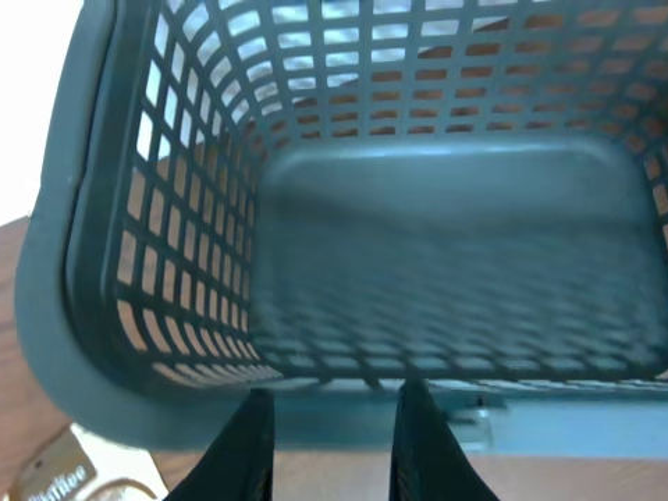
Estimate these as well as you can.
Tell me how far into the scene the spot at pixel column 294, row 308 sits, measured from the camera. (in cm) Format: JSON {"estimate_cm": 41.0}
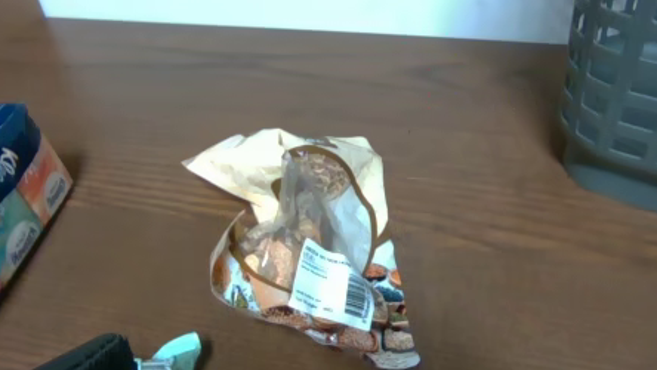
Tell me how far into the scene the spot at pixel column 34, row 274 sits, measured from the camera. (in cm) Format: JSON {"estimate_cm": 31.9}
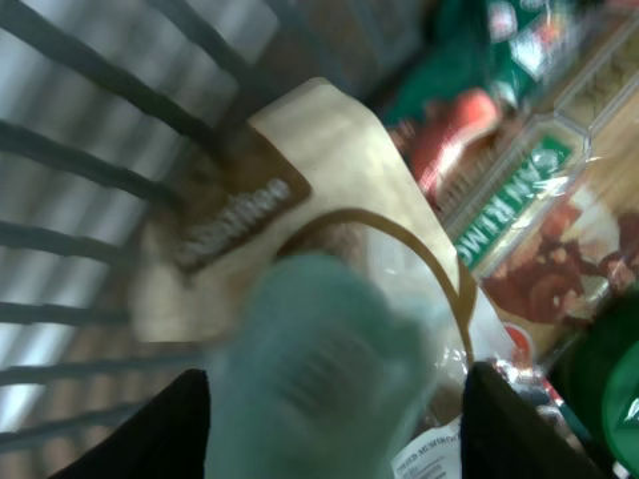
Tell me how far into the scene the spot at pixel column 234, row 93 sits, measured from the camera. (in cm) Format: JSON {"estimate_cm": 21.4}
